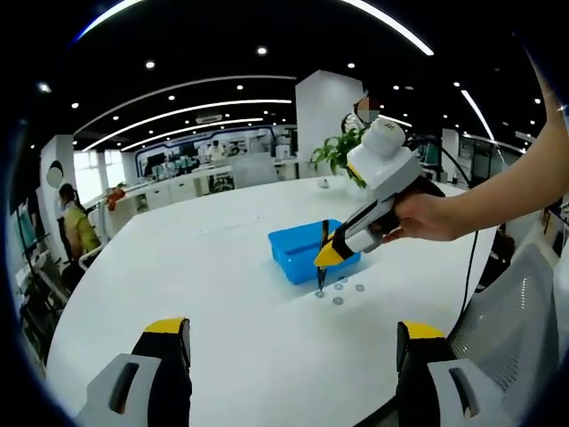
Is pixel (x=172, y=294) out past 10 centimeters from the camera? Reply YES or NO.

YES

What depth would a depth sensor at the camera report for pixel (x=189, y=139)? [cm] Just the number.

421

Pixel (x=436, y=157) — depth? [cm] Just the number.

129

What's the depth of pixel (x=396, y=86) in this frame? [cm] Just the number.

261

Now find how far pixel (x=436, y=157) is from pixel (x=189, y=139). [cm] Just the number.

553

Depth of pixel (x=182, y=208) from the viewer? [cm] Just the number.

82

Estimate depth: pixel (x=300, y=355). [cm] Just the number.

20

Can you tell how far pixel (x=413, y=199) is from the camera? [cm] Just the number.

17

